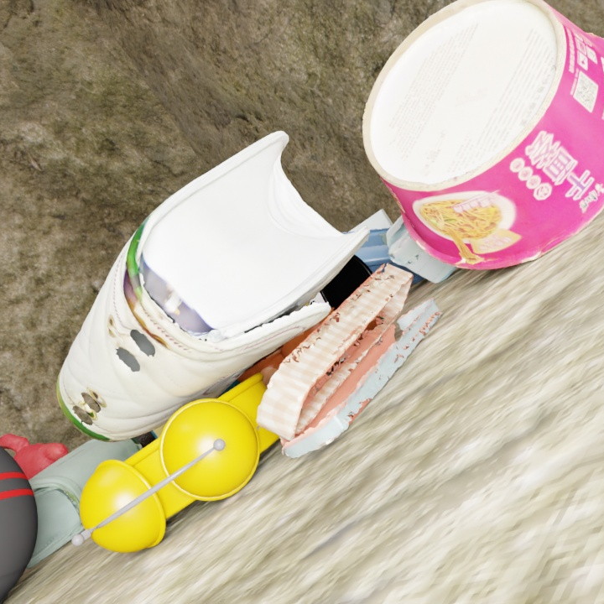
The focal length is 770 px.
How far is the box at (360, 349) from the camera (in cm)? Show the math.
Edge pixels: (411, 274), (272, 433)
Physical size ~ 12.1 cm
Size in pixels = sqrt((411 - 272)**2 + (433 - 274)**2) = 211 px
Depth = focal length * physical size / size in pixels = 770 * 12.1 / 211 = 44.2 cm
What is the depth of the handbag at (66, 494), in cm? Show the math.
Edge pixels: (121, 441), (30, 567)
Physical size ~ 14.9 cm
Size in pixels = sqrt((121 - 30)**2 + (567 - 441)**2) = 155 px
Depth = focal length * physical size / size in pixels = 770 * 14.9 / 155 = 74.0 cm
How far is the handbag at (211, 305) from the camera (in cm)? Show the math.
Edge pixels: (83, 433), (364, 230)
Physical size ~ 20.3 cm
Size in pixels = sqrt((364 - 83)**2 + (433 - 230)**2) = 347 px
Depth = focal length * physical size / size in pixels = 770 * 20.3 / 347 = 45.0 cm
